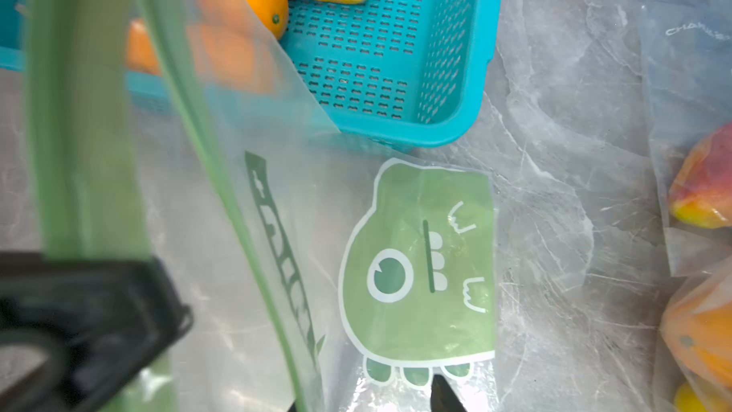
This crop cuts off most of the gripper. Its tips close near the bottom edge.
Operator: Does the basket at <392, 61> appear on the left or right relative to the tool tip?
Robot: right
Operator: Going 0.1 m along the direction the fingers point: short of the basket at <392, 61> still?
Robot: yes
